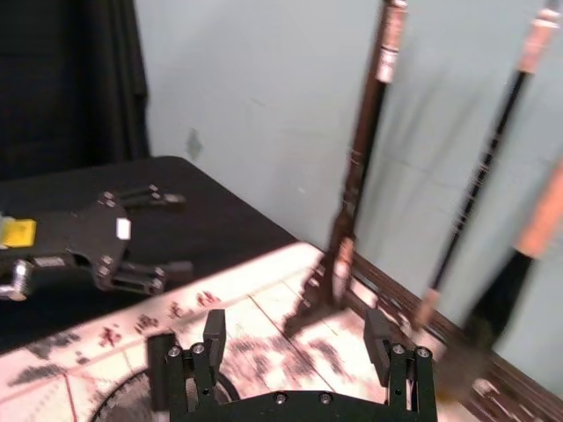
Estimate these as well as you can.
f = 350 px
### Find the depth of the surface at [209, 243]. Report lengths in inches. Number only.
19.8

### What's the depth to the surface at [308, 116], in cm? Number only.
46.0

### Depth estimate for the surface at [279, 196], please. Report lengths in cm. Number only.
54.9

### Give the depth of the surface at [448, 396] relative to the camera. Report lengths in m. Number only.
0.246

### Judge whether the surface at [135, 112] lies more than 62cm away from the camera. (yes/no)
Yes

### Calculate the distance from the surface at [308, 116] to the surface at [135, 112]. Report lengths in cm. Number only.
52.7

